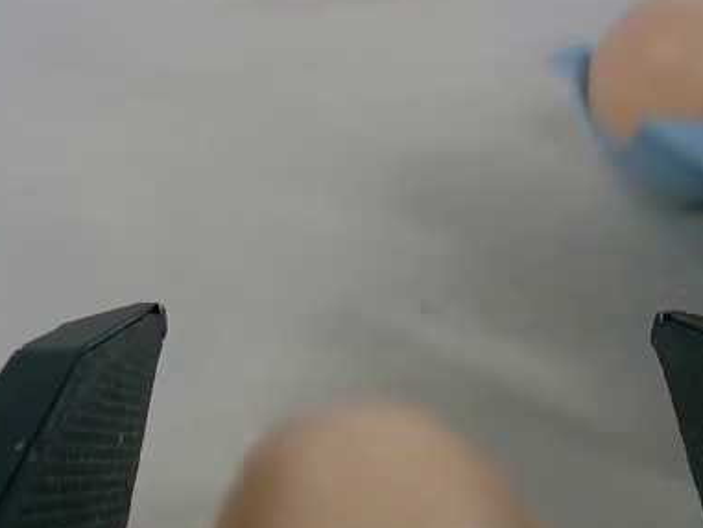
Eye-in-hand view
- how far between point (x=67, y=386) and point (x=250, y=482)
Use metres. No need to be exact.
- Somewhere around 0.04 m.
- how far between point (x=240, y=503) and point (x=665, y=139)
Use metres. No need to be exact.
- Somewhere around 0.12 m.
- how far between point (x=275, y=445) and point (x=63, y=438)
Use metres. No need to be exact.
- Somewhere around 0.04 m.
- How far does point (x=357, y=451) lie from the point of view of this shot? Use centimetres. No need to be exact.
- It's about 9 cm away.
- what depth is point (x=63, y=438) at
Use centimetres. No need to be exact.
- The camera is 7 cm from point (x=63, y=438).
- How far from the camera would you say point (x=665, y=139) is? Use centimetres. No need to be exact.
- The camera is 16 cm from point (x=665, y=139).
